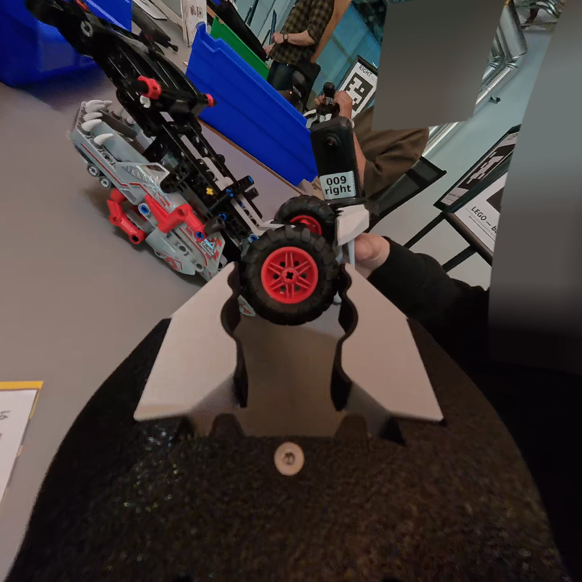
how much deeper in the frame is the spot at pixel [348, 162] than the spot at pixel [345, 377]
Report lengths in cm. 20.1cm.
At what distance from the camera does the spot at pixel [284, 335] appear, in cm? 22.1cm.
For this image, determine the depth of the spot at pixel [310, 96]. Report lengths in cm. 372.3cm.
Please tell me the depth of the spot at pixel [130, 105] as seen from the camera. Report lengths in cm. 13.2cm.
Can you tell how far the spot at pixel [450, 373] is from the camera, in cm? 7.3cm.
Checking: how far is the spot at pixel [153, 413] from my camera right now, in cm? 6.2cm.
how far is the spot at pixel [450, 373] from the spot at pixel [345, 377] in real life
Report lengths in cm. 3.2cm.
